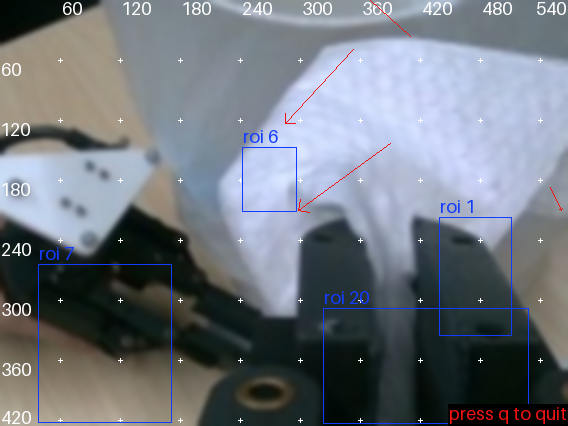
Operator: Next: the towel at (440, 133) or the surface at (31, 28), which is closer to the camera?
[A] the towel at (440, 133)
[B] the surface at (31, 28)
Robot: [A]
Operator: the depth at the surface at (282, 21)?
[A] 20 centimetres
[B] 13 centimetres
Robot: [A]
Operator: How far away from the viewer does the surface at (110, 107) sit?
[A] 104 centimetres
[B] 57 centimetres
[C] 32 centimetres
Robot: [B]
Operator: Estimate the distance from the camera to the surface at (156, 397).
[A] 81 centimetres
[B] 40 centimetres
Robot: [B]
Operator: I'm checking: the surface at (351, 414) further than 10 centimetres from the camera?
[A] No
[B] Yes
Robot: [A]
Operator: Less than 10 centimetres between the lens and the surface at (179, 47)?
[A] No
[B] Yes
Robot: [A]
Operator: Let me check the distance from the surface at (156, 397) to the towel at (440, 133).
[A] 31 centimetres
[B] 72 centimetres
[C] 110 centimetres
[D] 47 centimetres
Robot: [A]
